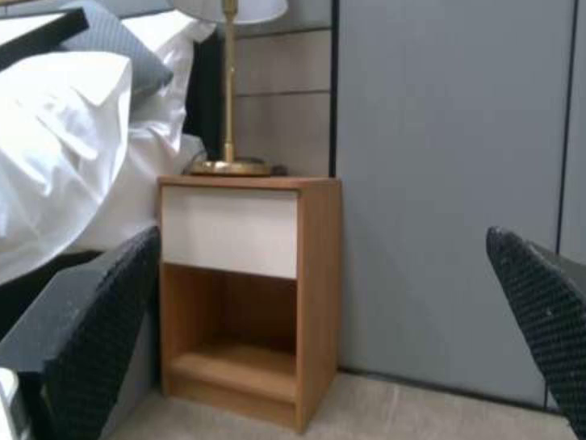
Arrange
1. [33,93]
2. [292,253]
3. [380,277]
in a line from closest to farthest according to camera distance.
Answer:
[33,93], [292,253], [380,277]

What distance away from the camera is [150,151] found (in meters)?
0.96

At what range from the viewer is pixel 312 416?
893 millimetres

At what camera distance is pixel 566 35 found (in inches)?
32.47

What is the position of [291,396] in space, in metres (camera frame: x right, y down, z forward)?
(-0.004, 0.300, 0.883)

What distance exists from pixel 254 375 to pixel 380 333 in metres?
0.36

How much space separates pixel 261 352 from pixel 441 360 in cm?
48.2

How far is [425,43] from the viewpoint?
0.94 meters

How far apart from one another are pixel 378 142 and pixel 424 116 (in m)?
0.12

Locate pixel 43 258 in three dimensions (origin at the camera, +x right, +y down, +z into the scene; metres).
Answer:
(-0.410, 0.048, 0.635)

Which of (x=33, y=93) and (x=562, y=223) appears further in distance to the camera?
(x=562, y=223)

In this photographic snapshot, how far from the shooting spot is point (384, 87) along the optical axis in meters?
1.00

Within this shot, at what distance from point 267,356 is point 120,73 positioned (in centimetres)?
64.2

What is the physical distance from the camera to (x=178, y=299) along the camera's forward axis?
1.04 m

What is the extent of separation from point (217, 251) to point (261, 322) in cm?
37.2

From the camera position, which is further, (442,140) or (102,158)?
(442,140)

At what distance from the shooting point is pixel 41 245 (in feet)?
2.06

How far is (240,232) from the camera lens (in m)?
0.87

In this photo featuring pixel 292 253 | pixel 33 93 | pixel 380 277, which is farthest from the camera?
pixel 380 277

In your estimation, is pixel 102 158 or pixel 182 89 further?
pixel 182 89

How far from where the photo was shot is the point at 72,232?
0.66 m

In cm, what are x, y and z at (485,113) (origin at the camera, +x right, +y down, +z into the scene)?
(44.3, -18.4, 90.7)

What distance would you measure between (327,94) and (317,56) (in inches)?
3.13
